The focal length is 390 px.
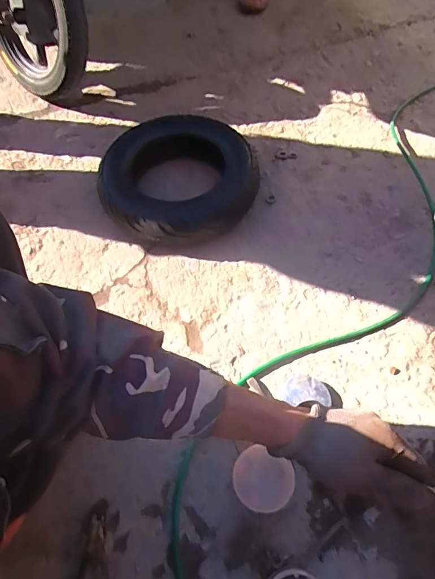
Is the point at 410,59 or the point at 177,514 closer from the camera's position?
the point at 177,514

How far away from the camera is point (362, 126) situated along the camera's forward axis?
0.940 m

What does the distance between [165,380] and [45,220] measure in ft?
1.923

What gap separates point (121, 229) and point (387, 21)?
101.8cm

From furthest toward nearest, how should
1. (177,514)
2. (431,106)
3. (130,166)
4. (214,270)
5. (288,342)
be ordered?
(431,106), (130,166), (214,270), (288,342), (177,514)

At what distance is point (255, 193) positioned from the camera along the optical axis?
2.632 ft

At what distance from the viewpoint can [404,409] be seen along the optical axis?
622 millimetres

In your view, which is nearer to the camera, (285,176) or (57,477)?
(57,477)

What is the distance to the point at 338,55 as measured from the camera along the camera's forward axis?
106.4cm

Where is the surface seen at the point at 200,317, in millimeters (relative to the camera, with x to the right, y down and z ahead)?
(-31, 51, 719)

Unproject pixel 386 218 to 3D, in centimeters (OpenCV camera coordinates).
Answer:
(34.7, -14.7, 80.5)

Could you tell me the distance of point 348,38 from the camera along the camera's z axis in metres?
1.096

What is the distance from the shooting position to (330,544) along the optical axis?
536 mm

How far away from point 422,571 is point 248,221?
627mm

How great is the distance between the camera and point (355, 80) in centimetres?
101.6

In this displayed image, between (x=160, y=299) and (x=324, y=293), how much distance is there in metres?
0.307

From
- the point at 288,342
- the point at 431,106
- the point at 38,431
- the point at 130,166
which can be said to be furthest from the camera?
the point at 431,106

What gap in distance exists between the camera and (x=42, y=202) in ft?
2.767

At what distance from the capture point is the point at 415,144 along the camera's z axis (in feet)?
2.954

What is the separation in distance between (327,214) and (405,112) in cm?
38.0

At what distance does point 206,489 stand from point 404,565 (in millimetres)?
283

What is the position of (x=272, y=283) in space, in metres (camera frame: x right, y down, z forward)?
(0.104, -0.011, 0.746)

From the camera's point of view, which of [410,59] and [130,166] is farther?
[410,59]
